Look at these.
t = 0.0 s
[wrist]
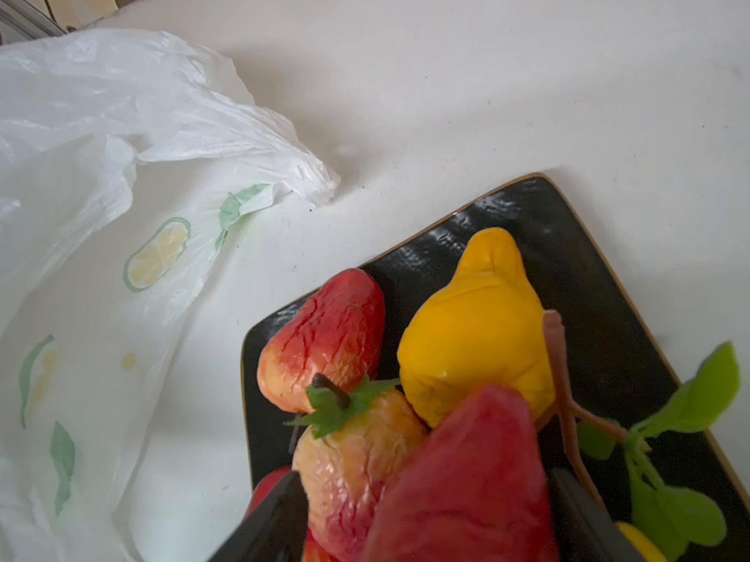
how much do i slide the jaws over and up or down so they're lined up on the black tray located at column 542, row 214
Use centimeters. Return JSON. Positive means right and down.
{"right_cm": 6.2, "down_cm": -3.8}
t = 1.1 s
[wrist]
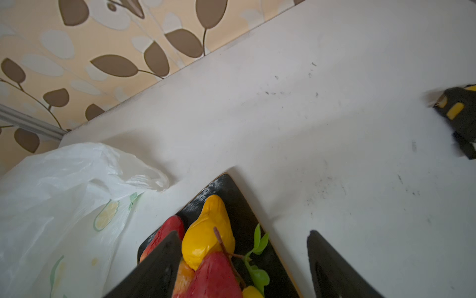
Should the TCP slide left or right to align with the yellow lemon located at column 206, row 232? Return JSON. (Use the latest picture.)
{"value": "left"}
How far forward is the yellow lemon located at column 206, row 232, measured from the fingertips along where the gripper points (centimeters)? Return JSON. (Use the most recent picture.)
{"value_cm": 7.1}
